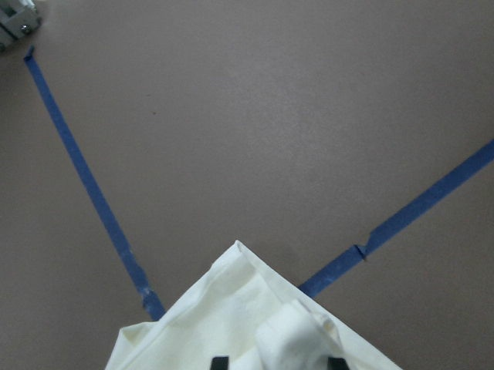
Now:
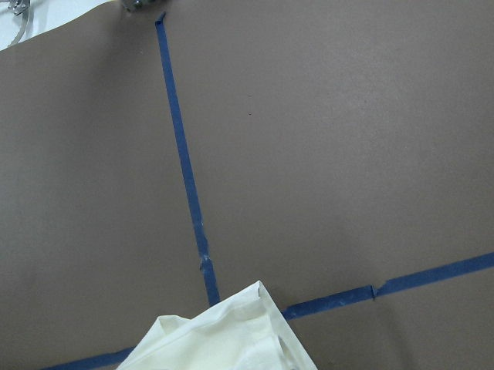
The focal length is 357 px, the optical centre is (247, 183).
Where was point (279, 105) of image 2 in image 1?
[185, 92]
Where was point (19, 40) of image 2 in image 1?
out of view
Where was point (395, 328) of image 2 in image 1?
[404, 284]
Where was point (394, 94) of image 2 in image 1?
[302, 42]
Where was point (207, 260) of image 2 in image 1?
[149, 293]
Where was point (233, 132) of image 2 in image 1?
[141, 138]
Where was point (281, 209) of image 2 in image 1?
[221, 199]
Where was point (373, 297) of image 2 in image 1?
[364, 258]
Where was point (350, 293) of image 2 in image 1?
[335, 263]
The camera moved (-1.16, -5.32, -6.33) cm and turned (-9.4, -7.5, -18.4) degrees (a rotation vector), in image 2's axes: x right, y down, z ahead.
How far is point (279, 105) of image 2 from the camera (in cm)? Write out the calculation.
Same point in image 1: (185, 92)
Lens distortion: small
Without the rotation = (185, 92) rotated by (9.4, 7.5, 18.4) degrees = (272, 20)
Shift in y = 20 - 105 = -85 px
Pixels from centre = 20 - 183 = -163 px
Depth = (focal length · move down - pixels from centre · move ahead) / shift = (357 · (-5.32) - (-163) · (-6.33)) / (-85) = (-1899.24 - 1031.79) / (-85) = -2931.03 / (-85) = 34.5 cm
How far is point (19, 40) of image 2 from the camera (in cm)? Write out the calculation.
Same point in image 1: out of view, so can't triangulate
Depth ≈ 62.1 cm
